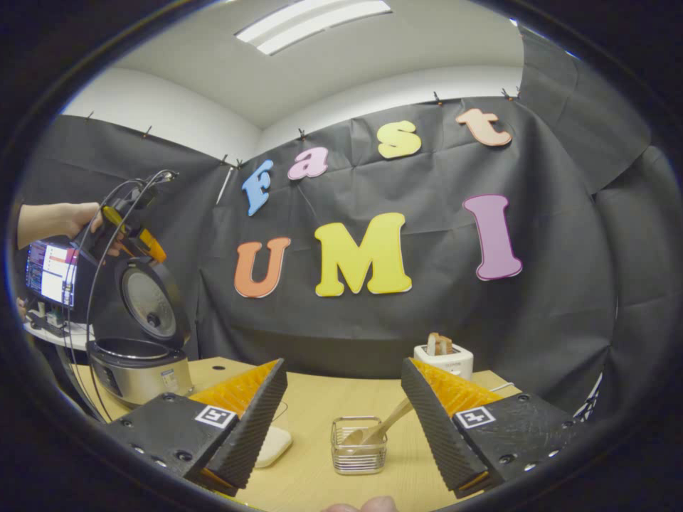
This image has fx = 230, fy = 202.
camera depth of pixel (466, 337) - 23 in
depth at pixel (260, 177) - 52 in
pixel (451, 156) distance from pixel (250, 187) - 45 in
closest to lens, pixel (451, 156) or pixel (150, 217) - Pixel (451, 156)
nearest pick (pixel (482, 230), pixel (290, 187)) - Pixel (482, 230)
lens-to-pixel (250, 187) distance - 52 in
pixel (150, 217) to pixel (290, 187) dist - 32 in
